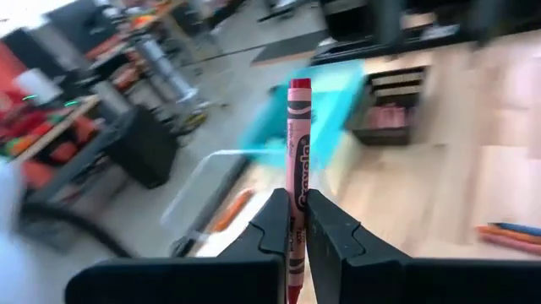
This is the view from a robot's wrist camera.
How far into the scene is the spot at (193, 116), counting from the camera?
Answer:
3.180 meters.
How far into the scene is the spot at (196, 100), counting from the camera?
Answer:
3.485 meters.
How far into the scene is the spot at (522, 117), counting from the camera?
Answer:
0.371 meters.
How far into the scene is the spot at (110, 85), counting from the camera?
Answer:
2.979 meters.
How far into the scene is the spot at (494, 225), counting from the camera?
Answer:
0.297 meters.
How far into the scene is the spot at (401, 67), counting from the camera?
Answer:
0.579 meters.
